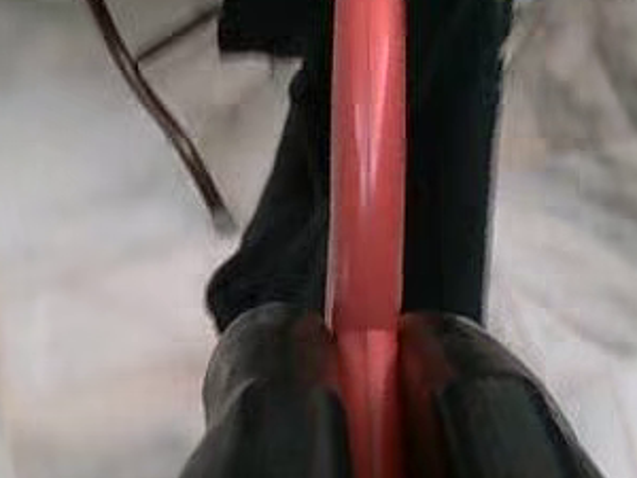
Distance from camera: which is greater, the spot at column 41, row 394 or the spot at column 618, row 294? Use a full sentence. Of the spot at column 41, row 394 and the spot at column 618, row 294, the camera is farther from the spot at column 618, row 294.
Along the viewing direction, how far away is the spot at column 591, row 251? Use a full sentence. In this image, the depth of the spot at column 591, row 251 is roughly 43.2 inches.
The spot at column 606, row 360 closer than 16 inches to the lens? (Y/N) N
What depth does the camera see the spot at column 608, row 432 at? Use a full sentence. The spot at column 608, row 432 sits 37.2 inches from the camera.
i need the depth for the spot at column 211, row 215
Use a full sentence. From where the picture was taken, the spot at column 211, row 215 is about 40.5 inches away.
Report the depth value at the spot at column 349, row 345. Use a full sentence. The spot at column 349, row 345 lies at roughly 3.5 inches from the camera.
